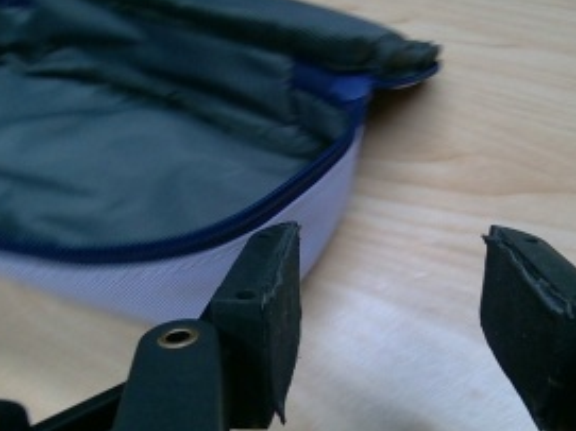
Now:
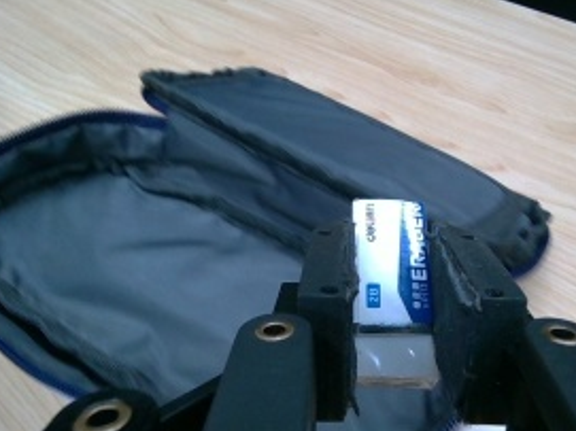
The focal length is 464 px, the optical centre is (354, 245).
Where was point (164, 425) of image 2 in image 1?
on the gripper
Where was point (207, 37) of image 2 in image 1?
out of view
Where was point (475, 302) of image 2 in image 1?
on the gripper
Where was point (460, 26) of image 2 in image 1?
out of view
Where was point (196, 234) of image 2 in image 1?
[77, 105]
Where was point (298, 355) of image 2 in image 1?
on the gripper
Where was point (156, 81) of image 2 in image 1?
out of view
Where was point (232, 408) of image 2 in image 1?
on the gripper
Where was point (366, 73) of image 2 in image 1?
out of view
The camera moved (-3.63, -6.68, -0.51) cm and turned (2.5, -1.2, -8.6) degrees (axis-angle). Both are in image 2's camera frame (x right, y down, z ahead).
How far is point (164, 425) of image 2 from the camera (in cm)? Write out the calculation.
In image 1: it moves with the camera, so can't triangulate
Estimated depth: about 6.1 cm
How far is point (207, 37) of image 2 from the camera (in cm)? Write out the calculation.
In image 1: out of view, so can't triangulate
Estimated depth: about 35.4 cm
